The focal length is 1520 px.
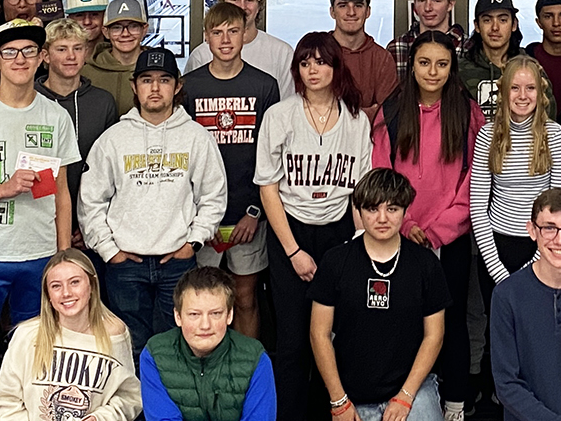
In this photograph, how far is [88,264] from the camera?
15.8 ft

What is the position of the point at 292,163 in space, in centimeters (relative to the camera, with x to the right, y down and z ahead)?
(5, -17, 569)

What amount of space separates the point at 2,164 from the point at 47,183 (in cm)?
17

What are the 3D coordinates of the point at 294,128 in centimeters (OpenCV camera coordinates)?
(5, -30, 568)

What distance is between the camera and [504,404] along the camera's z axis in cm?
455

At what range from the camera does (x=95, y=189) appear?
18.5 feet

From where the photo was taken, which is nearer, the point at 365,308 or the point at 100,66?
the point at 365,308

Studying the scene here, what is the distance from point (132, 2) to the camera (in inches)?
246

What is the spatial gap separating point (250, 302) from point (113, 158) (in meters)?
0.79

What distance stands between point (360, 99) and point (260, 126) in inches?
15.7

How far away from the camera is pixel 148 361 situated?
15.4 ft

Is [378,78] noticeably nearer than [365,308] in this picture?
No

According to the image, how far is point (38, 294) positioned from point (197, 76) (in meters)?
1.10

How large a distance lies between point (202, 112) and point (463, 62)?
3.80 ft

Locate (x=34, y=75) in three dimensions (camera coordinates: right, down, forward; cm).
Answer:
(-92, -51, 582)

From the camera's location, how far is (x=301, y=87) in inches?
239

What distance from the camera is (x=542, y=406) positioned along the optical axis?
14.7ft

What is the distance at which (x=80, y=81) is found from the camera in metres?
5.97

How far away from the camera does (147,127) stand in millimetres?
5617

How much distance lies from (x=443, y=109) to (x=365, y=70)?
65 cm
